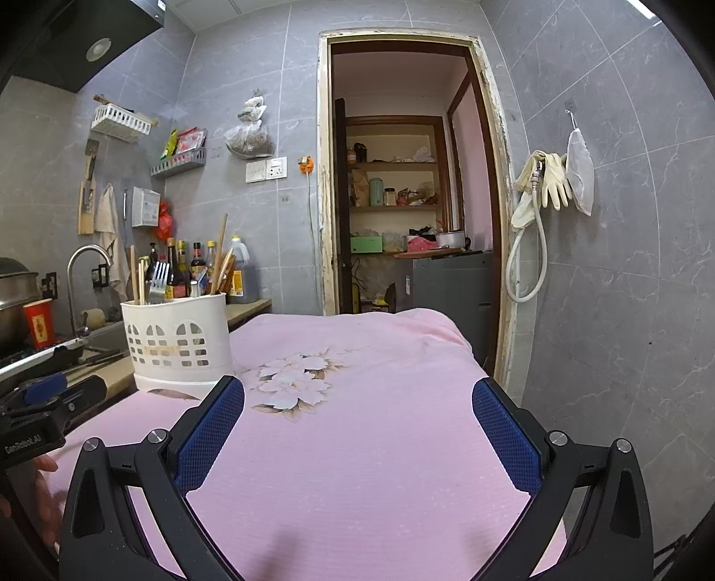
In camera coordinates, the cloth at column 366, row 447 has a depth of 22 centimeters.
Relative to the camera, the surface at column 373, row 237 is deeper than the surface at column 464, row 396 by 185 centimeters.
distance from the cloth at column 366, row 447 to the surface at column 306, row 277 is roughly 84 centimeters
